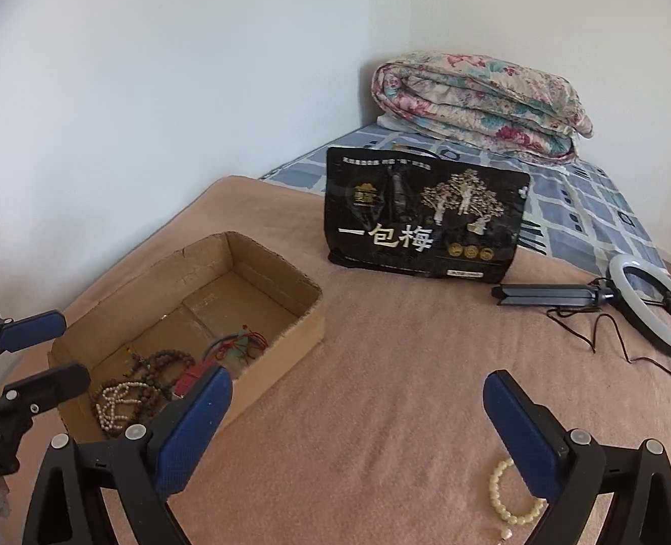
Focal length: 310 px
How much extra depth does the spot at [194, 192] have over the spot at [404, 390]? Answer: That's about 10.6 in.
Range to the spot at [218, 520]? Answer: Around 6.6 in.
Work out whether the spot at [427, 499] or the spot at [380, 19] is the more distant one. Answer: That would be the spot at [380, 19].
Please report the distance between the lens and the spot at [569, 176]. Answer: Estimated at 31.7 in.
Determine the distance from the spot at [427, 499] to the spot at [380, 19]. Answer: The distance is about 51.2 in.
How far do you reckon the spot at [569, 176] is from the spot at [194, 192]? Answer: Estimated: 43.7 in.
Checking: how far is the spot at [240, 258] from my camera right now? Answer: Roughly 14.2 in.
